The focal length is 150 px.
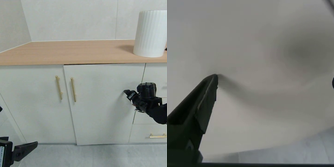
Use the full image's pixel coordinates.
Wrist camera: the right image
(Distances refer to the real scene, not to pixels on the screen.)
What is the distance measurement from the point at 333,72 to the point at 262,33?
136 mm

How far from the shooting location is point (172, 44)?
0.126 m

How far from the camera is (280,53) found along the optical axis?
0.156 meters

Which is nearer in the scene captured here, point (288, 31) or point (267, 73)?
point (288, 31)

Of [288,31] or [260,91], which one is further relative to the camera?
[260,91]

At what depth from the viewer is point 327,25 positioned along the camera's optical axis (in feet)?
0.437

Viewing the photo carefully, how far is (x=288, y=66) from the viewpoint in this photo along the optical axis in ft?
0.588

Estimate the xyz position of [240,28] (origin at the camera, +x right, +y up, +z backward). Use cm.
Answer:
(-0.8, 4.4, -12.2)

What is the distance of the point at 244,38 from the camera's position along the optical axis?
132 millimetres

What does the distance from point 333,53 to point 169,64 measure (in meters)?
0.174

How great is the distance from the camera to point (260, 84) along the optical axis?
0.205 meters

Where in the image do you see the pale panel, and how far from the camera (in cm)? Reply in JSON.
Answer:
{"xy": [256, 42], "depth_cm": 13.8}

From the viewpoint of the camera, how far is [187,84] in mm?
177

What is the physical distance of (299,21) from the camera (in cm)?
12.5

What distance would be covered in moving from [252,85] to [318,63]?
0.090 m

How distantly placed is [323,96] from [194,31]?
248 millimetres

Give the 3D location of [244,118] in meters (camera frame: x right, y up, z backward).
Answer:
(-0.011, -0.069, -0.305)

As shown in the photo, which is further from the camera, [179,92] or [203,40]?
[179,92]
